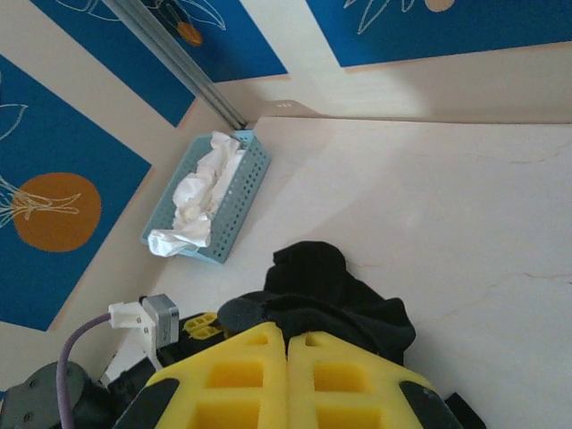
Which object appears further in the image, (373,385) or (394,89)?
(394,89)

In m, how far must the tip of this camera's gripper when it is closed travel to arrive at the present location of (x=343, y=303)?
0.44

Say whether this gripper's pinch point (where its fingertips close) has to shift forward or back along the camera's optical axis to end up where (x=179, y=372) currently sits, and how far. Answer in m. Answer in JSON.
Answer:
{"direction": "back", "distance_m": 0.028}

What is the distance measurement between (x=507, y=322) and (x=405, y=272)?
0.14 m

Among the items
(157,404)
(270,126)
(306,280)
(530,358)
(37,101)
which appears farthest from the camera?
(270,126)

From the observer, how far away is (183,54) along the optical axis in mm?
795

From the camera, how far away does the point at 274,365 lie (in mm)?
69

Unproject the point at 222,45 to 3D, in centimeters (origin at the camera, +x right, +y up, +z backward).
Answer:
(-12.5, 34.6, -71.4)

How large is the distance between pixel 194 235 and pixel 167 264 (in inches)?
8.27

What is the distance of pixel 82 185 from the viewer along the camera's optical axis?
0.72 meters

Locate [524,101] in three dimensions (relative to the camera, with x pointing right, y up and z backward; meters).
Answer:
(0.351, 0.165, -0.508)

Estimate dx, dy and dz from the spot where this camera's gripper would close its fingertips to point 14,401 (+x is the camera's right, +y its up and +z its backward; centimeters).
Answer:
(-22.3, -12.1, -19.3)

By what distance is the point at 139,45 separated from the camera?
751mm

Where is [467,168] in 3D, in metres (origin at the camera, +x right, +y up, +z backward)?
(0.283, 0.071, -0.538)

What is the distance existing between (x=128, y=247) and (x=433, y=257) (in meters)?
0.65

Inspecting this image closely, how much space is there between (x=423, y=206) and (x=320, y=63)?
1.036 ft

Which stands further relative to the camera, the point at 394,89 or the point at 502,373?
the point at 394,89

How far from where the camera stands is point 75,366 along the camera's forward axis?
30.8 centimetres

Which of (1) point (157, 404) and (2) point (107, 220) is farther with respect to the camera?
(2) point (107, 220)

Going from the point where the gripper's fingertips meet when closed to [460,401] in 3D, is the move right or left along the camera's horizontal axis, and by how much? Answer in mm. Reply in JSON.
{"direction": "right", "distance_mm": 200}

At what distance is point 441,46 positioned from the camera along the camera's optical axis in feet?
1.61

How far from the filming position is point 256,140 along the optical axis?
746 mm

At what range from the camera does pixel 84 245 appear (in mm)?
735

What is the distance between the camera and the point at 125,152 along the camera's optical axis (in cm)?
76.9

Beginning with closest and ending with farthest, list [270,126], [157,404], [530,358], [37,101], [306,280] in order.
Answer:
[157,404] → [530,358] → [306,280] → [37,101] → [270,126]

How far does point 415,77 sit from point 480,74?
96 mm

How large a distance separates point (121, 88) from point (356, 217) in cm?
56.0
